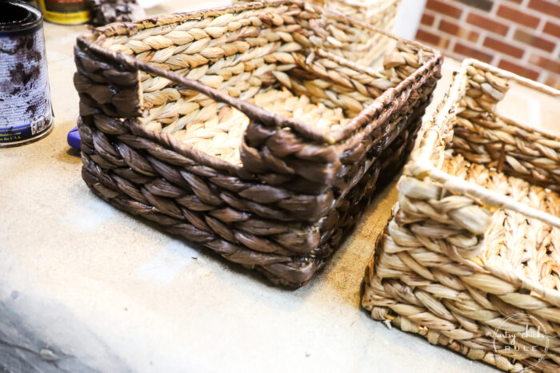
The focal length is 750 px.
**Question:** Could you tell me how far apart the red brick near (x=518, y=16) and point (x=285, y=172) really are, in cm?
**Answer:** 204.7 cm

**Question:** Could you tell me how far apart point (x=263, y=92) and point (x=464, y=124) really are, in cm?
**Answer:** 66.3 cm

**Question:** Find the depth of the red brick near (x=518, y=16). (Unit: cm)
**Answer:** 333.7 cm

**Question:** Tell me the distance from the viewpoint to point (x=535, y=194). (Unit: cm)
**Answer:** 228.7 cm

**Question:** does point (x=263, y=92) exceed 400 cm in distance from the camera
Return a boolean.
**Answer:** false

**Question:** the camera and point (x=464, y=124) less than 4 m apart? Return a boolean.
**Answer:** true

